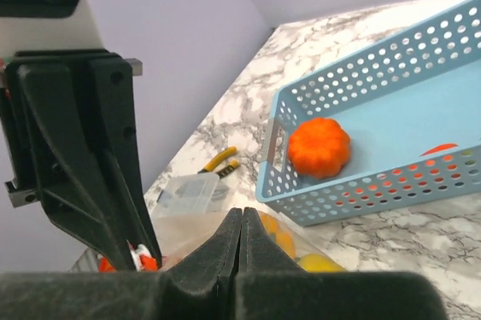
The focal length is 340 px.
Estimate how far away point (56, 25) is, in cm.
17.2
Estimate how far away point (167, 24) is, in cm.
77.6
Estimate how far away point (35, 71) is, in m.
0.162
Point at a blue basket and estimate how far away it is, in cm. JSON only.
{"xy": [438, 84], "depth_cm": 43.5}
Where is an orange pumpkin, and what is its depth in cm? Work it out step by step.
Location: (319, 148)
Opposite edges: (288, 148), (349, 148)
Size in the image = 349 - 288 = 61 px
Actual size ≈ 7.9 cm
Distance from the camera = focal length * actual size / size in the image = 340 * 7.9 / 61 = 44.0 cm
